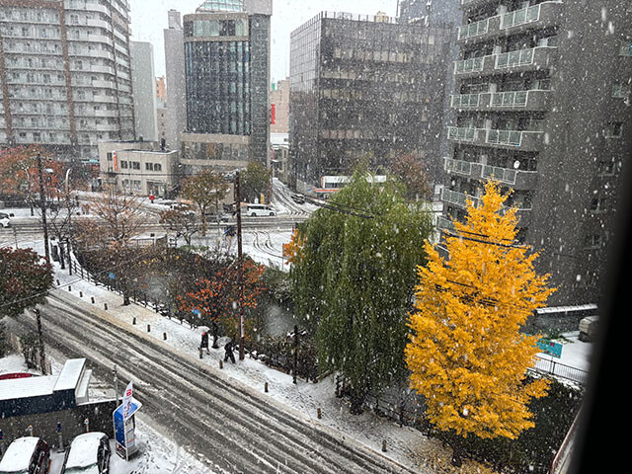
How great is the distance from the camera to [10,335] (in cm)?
2156

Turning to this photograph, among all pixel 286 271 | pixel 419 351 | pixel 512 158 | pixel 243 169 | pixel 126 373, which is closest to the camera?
pixel 419 351

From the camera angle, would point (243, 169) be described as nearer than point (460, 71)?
No

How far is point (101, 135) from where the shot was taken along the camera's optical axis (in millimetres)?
67125

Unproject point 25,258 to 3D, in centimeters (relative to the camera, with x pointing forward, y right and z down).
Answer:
(2277, -1485, 108)

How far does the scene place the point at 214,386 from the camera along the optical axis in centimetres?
1944

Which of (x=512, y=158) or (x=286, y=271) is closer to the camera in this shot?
(x=512, y=158)

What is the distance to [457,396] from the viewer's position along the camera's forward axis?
46.4 ft

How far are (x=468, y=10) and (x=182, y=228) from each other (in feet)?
90.1

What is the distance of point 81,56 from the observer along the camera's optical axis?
63.5m

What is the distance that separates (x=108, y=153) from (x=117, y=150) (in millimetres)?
1358

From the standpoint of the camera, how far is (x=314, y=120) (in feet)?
201

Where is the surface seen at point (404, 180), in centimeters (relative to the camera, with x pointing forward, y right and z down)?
(5181, 1027, -660)

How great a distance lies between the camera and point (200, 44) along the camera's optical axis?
64500 millimetres

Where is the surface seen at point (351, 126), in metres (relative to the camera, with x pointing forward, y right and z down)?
(60.53, 4.76, -14.95)

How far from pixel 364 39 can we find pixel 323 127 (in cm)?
1255

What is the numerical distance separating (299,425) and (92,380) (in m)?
9.51

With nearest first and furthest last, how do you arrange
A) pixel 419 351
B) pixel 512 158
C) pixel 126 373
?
pixel 419 351, pixel 126 373, pixel 512 158

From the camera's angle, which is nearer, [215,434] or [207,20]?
[215,434]

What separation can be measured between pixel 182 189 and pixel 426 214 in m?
33.1

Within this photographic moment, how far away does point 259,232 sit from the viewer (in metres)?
45.5

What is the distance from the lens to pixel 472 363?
1423cm

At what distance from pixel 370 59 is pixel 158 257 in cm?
3957
